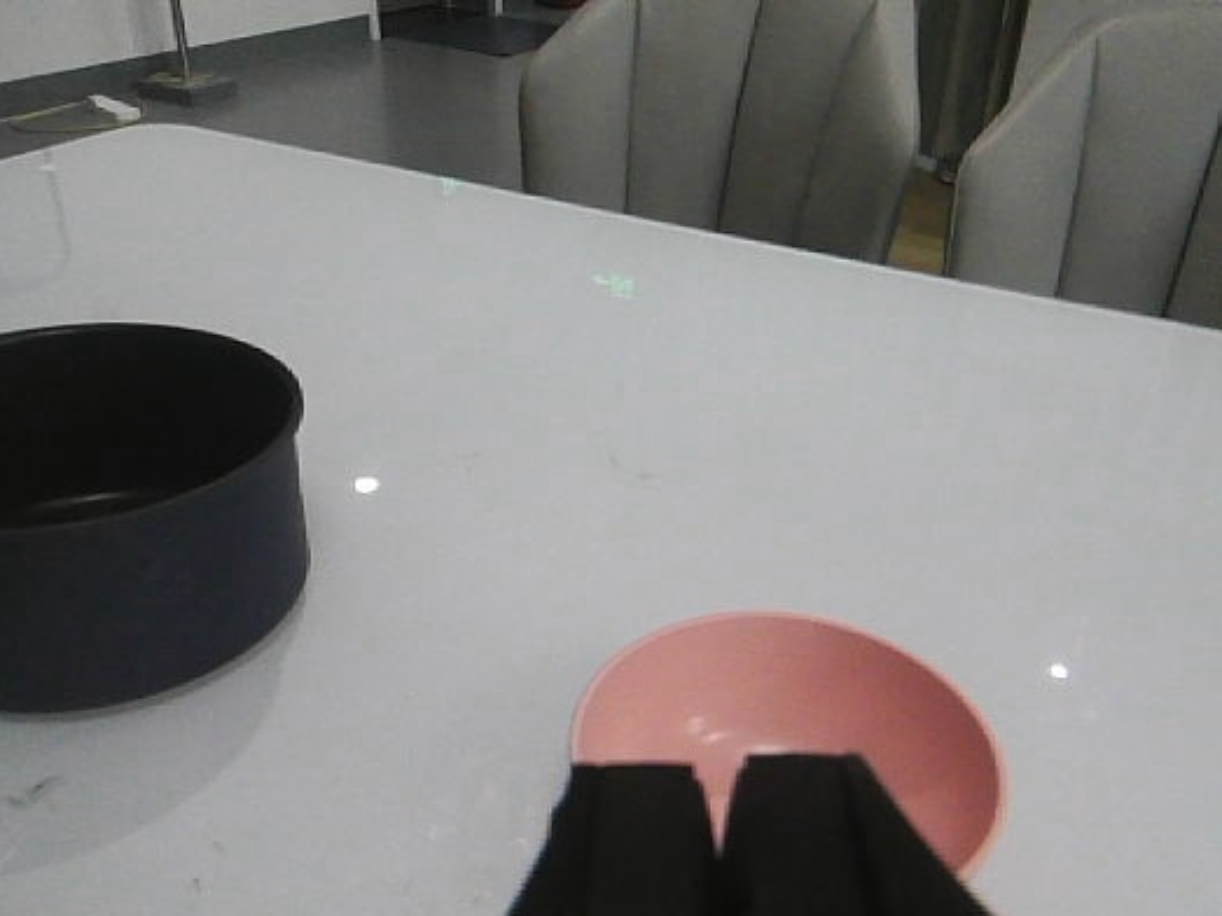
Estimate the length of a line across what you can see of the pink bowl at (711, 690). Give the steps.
Real size ~ 13.1 cm
Opposite edges: (585, 697), (998, 764)
Size in the image = sqrt((998 - 585)**2 + (764 - 697)**2) = 418 px
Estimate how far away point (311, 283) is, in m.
0.782
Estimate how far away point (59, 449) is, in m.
0.513
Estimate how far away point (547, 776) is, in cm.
41.2
